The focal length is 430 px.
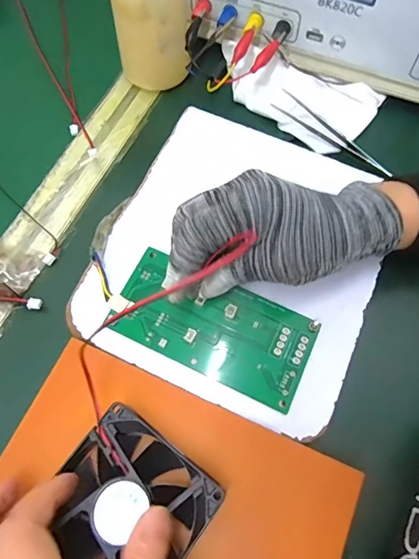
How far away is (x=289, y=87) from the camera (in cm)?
36.5

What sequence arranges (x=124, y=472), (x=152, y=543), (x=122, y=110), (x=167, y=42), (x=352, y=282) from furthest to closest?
(x=122, y=110)
(x=167, y=42)
(x=352, y=282)
(x=124, y=472)
(x=152, y=543)

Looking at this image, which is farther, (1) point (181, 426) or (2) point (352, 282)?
(2) point (352, 282)

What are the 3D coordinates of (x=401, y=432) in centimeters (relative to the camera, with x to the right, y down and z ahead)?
(12.7, 10.0, 28.1)

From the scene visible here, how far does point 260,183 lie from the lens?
9.22 inches

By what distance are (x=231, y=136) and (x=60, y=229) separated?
0.518 feet

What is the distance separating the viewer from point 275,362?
0.926ft

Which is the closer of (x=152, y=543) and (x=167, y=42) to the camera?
(x=152, y=543)

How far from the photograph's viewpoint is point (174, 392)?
0.278 metres

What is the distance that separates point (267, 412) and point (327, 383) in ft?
0.145

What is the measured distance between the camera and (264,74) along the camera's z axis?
369mm

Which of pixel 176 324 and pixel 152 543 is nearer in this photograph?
pixel 152 543

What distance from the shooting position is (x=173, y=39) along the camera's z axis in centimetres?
34.4

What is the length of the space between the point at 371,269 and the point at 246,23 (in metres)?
0.241

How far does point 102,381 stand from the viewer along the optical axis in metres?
0.278

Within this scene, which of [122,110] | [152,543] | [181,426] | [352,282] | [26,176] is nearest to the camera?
[152,543]

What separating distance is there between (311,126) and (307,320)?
17.6cm

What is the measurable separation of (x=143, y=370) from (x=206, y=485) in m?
0.083

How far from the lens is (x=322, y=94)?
36.7cm

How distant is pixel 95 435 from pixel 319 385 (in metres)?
0.141

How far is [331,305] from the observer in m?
0.299

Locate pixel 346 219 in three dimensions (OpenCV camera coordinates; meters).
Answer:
(0.082, -0.036, 0.250)

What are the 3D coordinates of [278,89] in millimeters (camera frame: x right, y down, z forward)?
(61, -168, 366)
